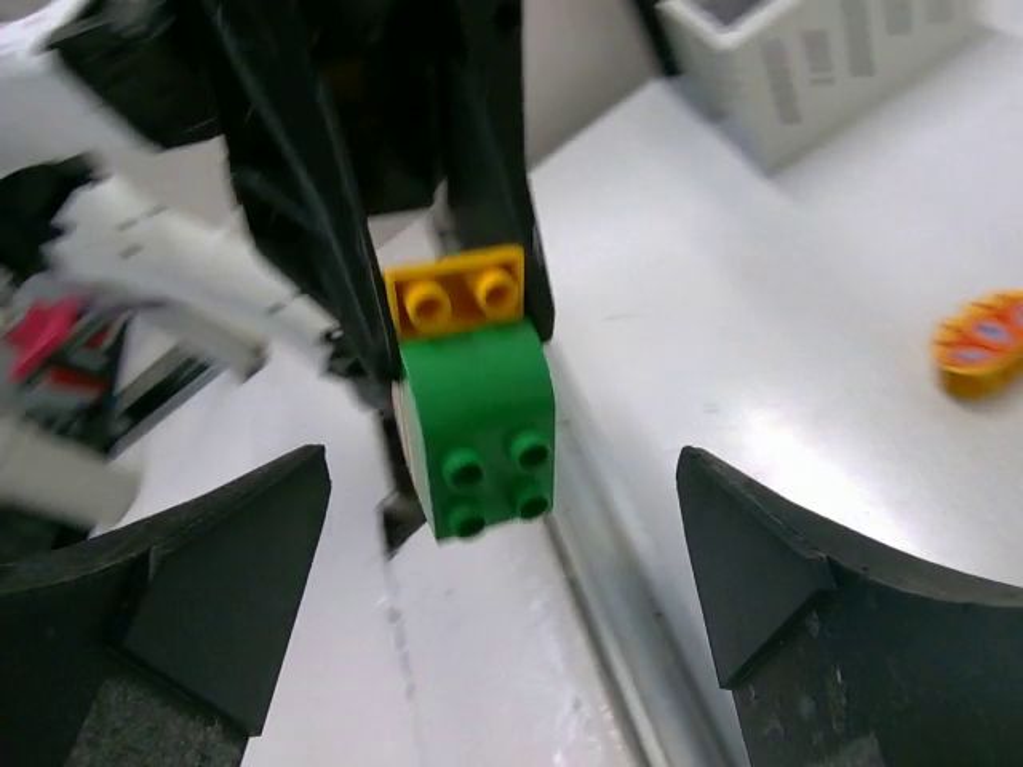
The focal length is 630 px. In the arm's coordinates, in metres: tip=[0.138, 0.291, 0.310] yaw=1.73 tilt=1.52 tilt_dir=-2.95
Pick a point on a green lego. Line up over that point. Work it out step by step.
Green lego: at (473, 398)
Going straight down, the gripper lands at: (500, 459)
Gap right in the picture ≈ 0.004 m
Gap up in the picture ≈ 0.004 m
Picture right, in the arm's axes = (cos(yaw), sin(yaw)) = (cos(1.73), sin(1.73)) = (-0.159, 0.987)
Picture up, in the arm's axes = (-sin(yaw), cos(yaw)) = (-0.987, -0.159)
Move = gap right × picture right + gap up × picture up = 0.004 × (-0.159, 0.987) + 0.004 × (-0.987, -0.159) = (-0.005, 0.003) m
New position = tip + move = (0.138, 0.291) + (-0.005, 0.003) = (0.133, 0.294) m
Length of the move = √((-0.005)² + 0.003²) = 0.006 m
Lined up before the move (within 0.02 m)? 0.006 < 0.02, so yes
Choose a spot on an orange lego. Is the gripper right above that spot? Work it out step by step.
Orange lego: at (979, 344)
Going straight down, the gripper lands at: (500, 459)
Gap right in the picture ≈ 0.155 m
Gap up in the picture ≈ 0.152 m
Picture right, in the arm's axes = (cos(yaw), sin(yaw)) = (cos(1.73), sin(1.73)) = (-0.159, 0.987)
Picture up, in the arm's axes = (-sin(yaw), cos(yaw)) = (-0.987, -0.159)
Move = gap right × picture right + gap up × picture up = 0.155 × (-0.159, 0.987) + 0.152 × (-0.987, -0.159) = (-0.175, 0.129) m
New position = tip + move = (0.138, 0.291) + (-0.175, 0.129) = (-0.037, 0.420) m
Length of the move = √((-0.175)² + 0.129²) = 0.217 m
Lined up (within 0.02 m)? 0.217 ≥ 0.02, so no
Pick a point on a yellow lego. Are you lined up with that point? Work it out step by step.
Yellow lego: at (467, 291)
Going straight down, the gripper lands at: (500, 459)
Gap right in the picture ≈ 0.008 m, ignoring height (the point only appears left of the landing spot because of the viewpoint)
Gap up in the picture ≈ 0.028 m
Picture right, in the arm's axes = (cos(yaw), sin(yaw)) = (cos(1.73), sin(1.73)) = (-0.159, 0.987)
Picture up, in the arm's axes = (-sin(yaw), cos(yaw)) = (-0.987, -0.159)
Move = gap right × picture right + gap up × picture up = 0.008 × (-0.159, 0.987) + 0.028 × (-0.987, -0.159) = (-0.029, 0.003) m
New position = tip + move = (0.138, 0.291) + (-0.029, 0.003) = (0.109, 0.294) m
Length of the move = √((-0.029)² + 0.003²) = 0.029 m
Lined up (within 0.02 m)? 0.029 ≥ 0.02, so no
